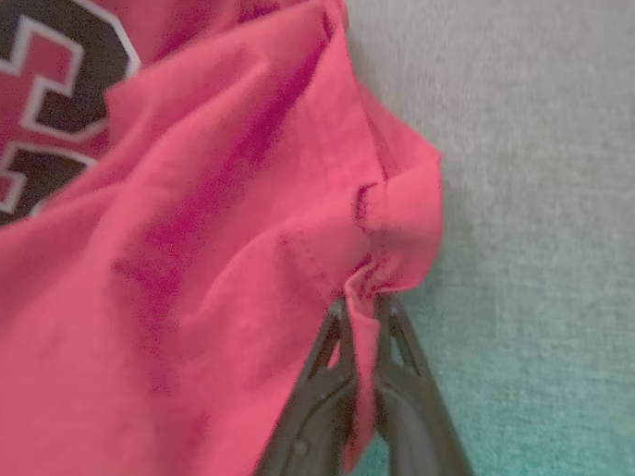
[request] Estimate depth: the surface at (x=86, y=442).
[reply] 104 mm.
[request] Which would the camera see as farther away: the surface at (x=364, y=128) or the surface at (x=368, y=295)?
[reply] Looks like the surface at (x=364, y=128).
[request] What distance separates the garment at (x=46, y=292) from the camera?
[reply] It's 130 mm away.
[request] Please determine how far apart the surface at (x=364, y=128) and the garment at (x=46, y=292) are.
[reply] Around 99 mm.
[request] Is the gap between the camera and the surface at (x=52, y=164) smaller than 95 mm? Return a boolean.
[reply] False
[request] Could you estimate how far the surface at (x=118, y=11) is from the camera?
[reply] Estimated at 148 mm.
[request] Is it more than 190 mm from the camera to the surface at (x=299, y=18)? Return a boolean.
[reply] False
